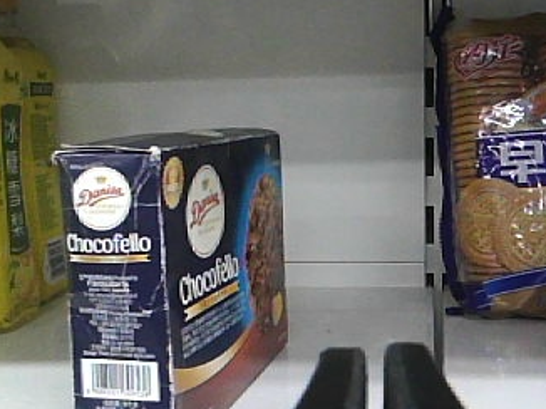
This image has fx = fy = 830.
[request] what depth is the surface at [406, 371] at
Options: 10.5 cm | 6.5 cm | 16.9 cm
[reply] 10.5 cm
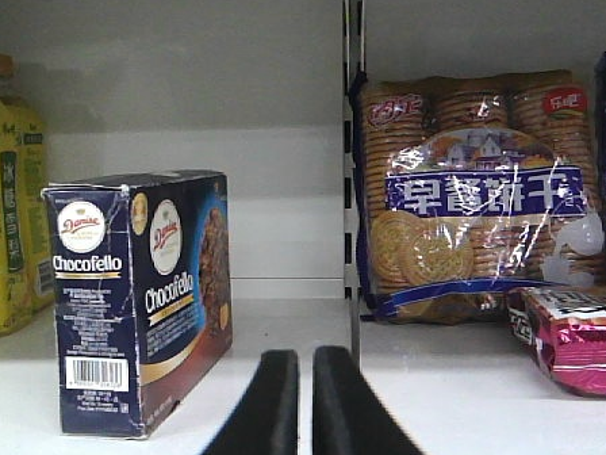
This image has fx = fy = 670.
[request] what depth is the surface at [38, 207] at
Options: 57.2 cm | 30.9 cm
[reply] 57.2 cm
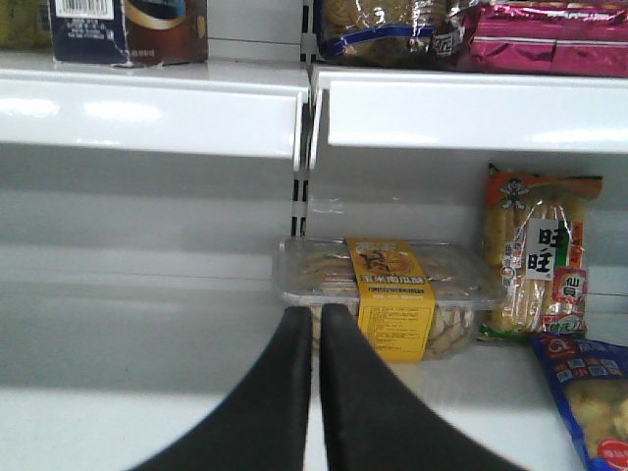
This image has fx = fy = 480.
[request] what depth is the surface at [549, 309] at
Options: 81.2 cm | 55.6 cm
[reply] 55.6 cm
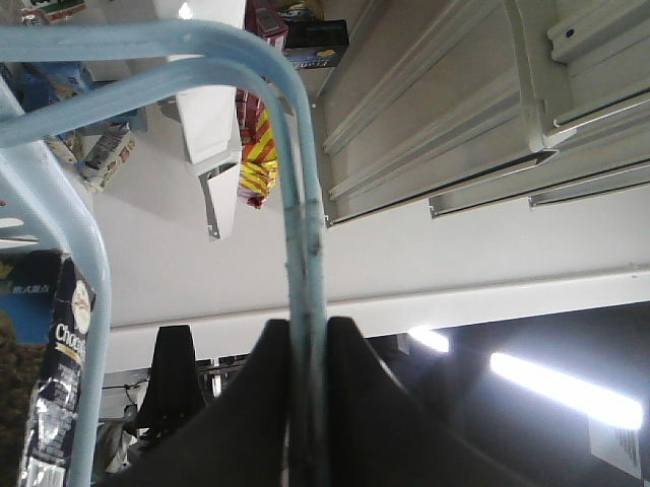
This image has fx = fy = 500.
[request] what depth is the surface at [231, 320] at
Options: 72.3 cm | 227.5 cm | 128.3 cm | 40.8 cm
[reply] 128.3 cm
